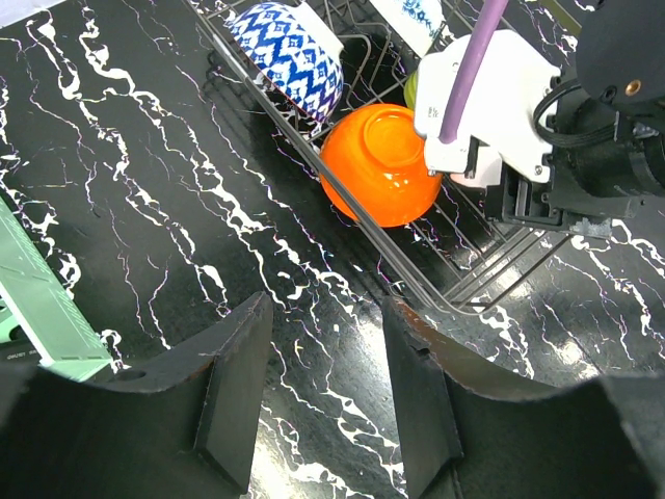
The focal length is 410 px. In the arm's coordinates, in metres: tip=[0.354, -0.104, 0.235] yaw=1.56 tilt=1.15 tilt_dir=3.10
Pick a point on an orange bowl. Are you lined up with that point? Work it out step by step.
Orange bowl: pixel (372, 151)
Spot straight below the gripper: (309, 345)
Error right in the picture ≈ 0.043 m
Error up in the picture ≈ 0.148 m
Picture right, in the arm's axes = (cos(yaw), sin(yaw)) = (cos(1.56), sin(1.56)) = (0.011, 1.000)
Picture up, in the arm's axes = (-sin(yaw), cos(yaw)) = (-1.000, 0.011)
Move = error right · picture right + error up · picture up = 0.043 · (0.011, 1.000) + 0.148 · (-1.000, 0.011) = (-0.148, 0.045) m
New position = tip + move = (0.354, -0.104) + (-0.148, 0.045) = (0.206, -0.059) m
Length of the move = √((-0.148)² + 0.045²) = 0.155 m
Lined up (within 0.02 m)? 0.155 ≥ 0.02, so no
